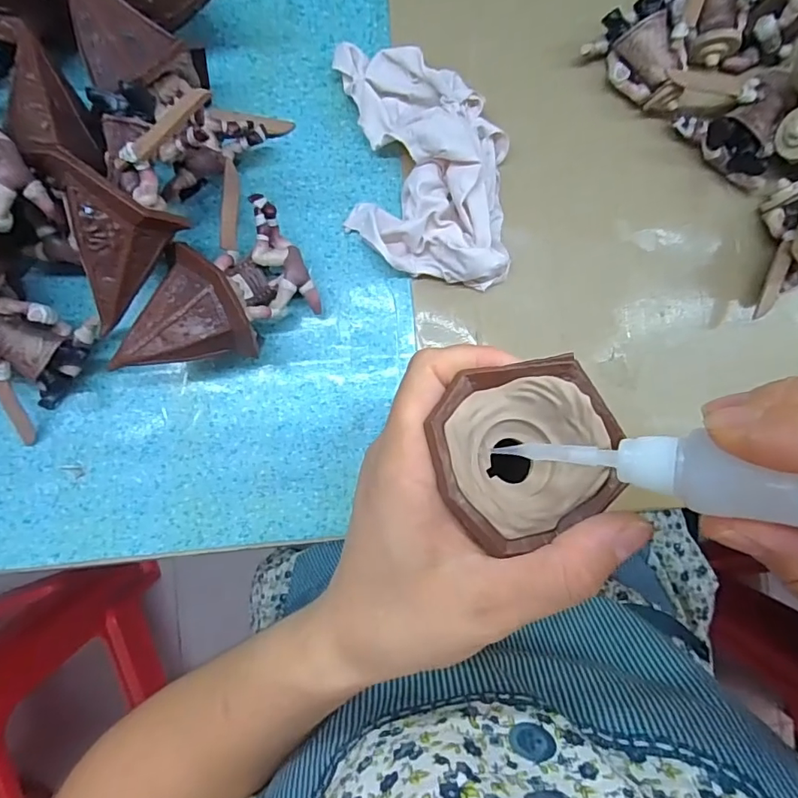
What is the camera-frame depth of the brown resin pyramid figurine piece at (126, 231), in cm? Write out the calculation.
Opposite edges: (49, 151), (171, 241)
Physical size parallel to the image plane ~ 6.5 cm
Apparent size = sqrt((171 - 49)**2 + (241 - 151)**2) = 152 px
Focal length ~ 510 px
Distance = focal length * physical size / apparent size = 510 * 6.5 / 152 = 21.8 cm
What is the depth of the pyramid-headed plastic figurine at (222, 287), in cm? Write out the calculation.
Opposite edges: (110, 367), (298, 248)
Physical size parallel to the image plane ~ 11.6 cm
Apparent size = sqrt((298 - 110)**2 + (367 - 248)**2) = 222 px
Distance = focal length * physical size / apparent size = 510 * 11.6 / 222 = 26.6 cm
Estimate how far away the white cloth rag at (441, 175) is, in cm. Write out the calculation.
Opposite edges: (415, 45), (415, 277)
Physical size parallel to the image plane ~ 12.8 cm
Apparent size = 277 - 45 = 232 px
Distance = focal length * physical size / apparent size = 510 * 12.8 / 232 = 28.1 cm
